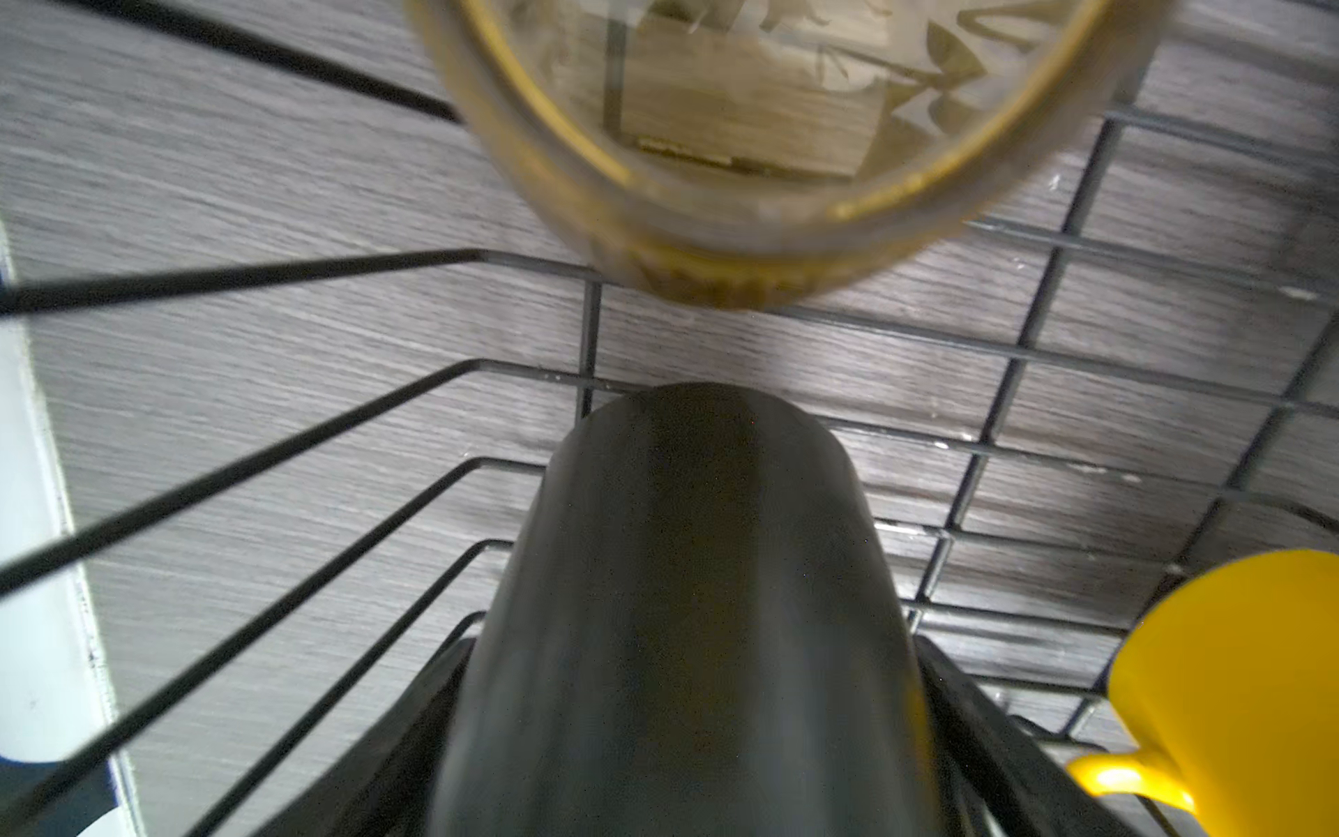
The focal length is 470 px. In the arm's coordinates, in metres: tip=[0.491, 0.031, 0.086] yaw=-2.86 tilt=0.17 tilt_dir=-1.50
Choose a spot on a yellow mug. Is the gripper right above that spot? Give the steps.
Yellow mug: pixel (1224, 672)
Spot straight below the gripper: (676, 514)
Offset right in the image ≈ 0.150 m
Offset up in the image ≈ -0.028 m
Image right, in the arm's axes = (cos(yaw), sin(yaw)) = (cos(-2.86), sin(-2.86)) = (-0.961, -0.278)
Image up, in the arm's axes = (-sin(yaw), cos(yaw)) = (0.278, -0.961)
Move = offset right * image right + offset up * image up = 0.150 * (-0.961, -0.278) + (-0.028) * (0.278, -0.961) = (-0.152, -0.015) m
New position = tip + move = (0.491, 0.031) + (-0.152, -0.015) = (0.339, 0.016) m
Distance to move = sqrt((-0.152)^2 + (-0.015)^2) = 0.153 m
Lined up (within 0.02 m)? 0.153 >= 0.02, so no
